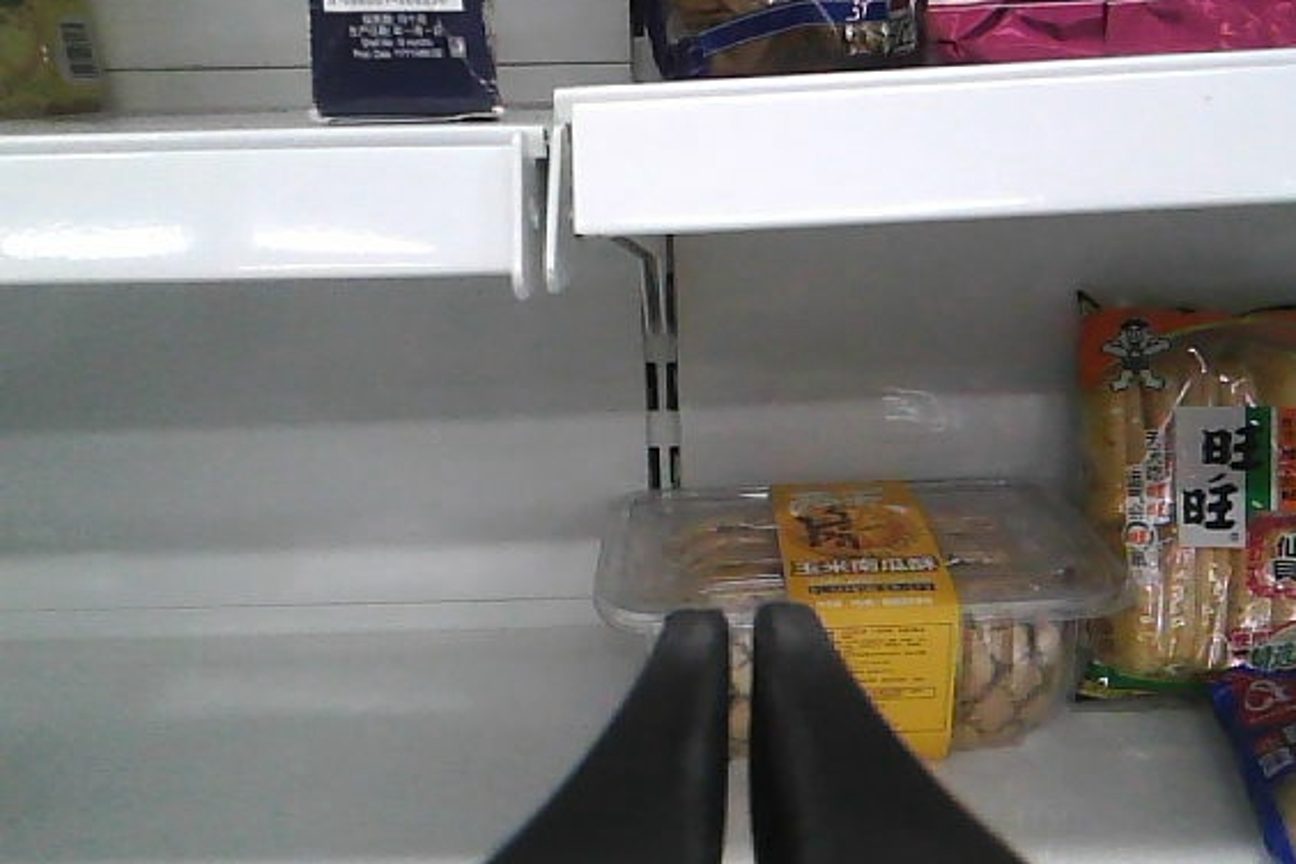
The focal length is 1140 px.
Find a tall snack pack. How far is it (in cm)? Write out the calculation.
Location: (1198, 419)
Endpoints: (1205, 679), (1207, 312)
Apparent size = √((1207 - 1205)² + (679 - 312)²) = 367 px
Physical size ≈ 18.0 cm
Distance from the camera = focal length · physical size / apparent size = 1140 · 18.0 / 367 = 55.9 cm
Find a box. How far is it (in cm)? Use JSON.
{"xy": [1028, 571], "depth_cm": 50.9}
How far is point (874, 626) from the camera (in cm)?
47.9
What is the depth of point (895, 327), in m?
0.608
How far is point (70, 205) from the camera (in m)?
0.247
